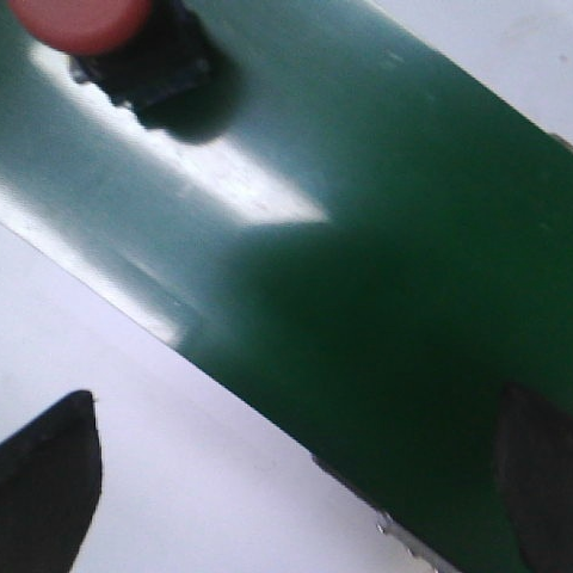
* **wrist-cam TCP alignment to the red button:** 6 centimeters to the left / 8 centimeters up
* **end effector advance needed to reach the red button:** 7 centimeters
